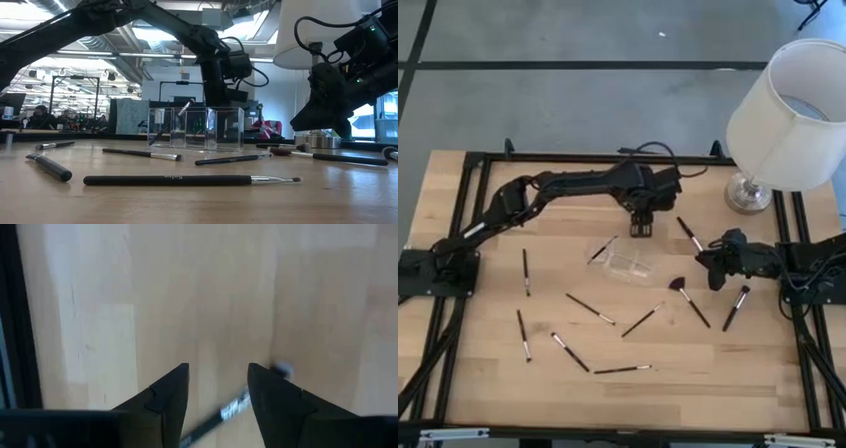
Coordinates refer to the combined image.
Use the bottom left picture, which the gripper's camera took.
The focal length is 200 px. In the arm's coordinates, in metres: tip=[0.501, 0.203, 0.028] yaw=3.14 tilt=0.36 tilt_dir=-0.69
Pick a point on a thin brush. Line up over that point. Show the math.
Thin brush: at (233, 408)
Spot straight below the gripper: (225, 365)
Offset right in the picture ~ 0.006 m
Offset up in the picture ~ -0.027 m
Picture right, in the arm's axes = (cos(yaw), sin(yaw)) = (cos(3.14), sin(3.14)) = (-1.000, 0.002)
Picture up, in the arm's axes = (-sin(yaw), cos(yaw)) = (-0.002, -1.000)
Move = offset right * picture right + offset up * picture up = 0.006 * (-1.000, 0.002) + (-0.027) * (-0.002, -1.000) = (-0.006, 0.027) m
New position = tip + move = (0.501, 0.203) + (-0.006, 0.027) = (0.495, 0.230) m
Length of the move = sqrt((-0.006)**2 + 0.027**2) = 0.028 m
Already lined up (within 0.02 m)? 0.028 >= 0.02, so no
